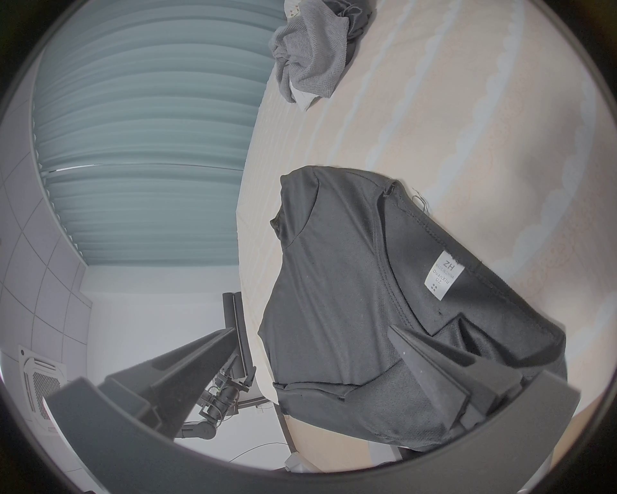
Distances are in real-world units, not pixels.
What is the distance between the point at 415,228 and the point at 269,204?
440 mm

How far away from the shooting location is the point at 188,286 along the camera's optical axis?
197.6 centimetres

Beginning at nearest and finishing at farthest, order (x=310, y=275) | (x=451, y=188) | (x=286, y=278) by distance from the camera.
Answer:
(x=451, y=188) < (x=310, y=275) < (x=286, y=278)

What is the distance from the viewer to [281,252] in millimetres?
384

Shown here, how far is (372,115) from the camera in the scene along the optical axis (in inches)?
5.97

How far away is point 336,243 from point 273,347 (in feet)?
1.36

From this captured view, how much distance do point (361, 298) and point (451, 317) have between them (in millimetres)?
92

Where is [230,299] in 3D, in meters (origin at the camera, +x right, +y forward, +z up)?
(-1.084, 2.135, -0.729)

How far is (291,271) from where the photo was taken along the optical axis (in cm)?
31.9

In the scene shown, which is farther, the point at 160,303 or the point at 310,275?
the point at 160,303

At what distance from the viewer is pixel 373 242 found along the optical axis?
157mm

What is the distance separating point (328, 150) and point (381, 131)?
0.311ft

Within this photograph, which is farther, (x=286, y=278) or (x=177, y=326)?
(x=177, y=326)

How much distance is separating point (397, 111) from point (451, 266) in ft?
0.50

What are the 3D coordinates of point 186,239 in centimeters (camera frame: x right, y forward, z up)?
(-152.6, 179.9, 10.0)

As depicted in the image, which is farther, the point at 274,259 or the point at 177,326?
the point at 177,326

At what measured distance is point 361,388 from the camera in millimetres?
145

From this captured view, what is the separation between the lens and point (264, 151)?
603 mm

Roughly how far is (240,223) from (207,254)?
1396 mm

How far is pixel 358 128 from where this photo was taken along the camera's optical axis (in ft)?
0.57

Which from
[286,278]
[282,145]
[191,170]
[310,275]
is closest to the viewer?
[310,275]

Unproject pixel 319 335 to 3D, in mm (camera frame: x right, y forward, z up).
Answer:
(18, 237, -135)

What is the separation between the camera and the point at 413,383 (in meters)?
0.10
